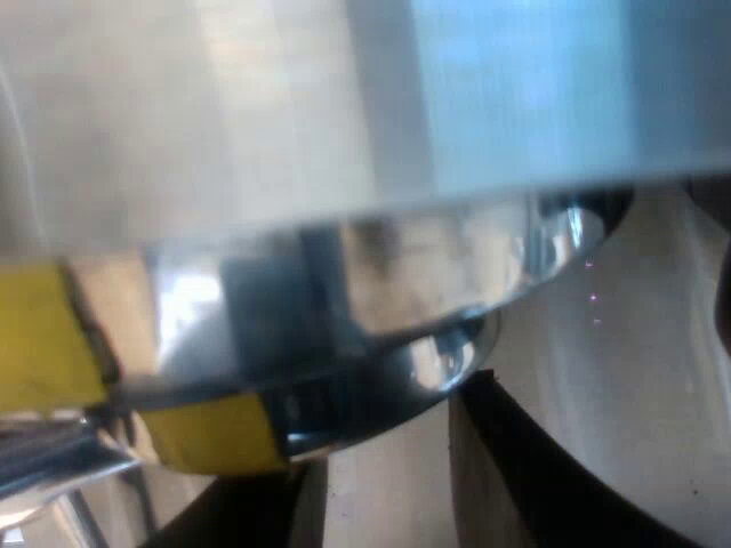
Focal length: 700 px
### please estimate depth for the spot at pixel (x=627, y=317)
6.5 in

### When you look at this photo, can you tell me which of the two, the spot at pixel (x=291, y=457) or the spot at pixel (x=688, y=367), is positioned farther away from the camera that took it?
The spot at pixel (x=688, y=367)

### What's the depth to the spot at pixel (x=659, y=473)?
6.7 in

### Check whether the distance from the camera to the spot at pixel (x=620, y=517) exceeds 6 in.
No

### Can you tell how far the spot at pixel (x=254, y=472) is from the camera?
3.2 in

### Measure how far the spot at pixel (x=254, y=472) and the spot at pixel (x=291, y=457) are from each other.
0.2 in

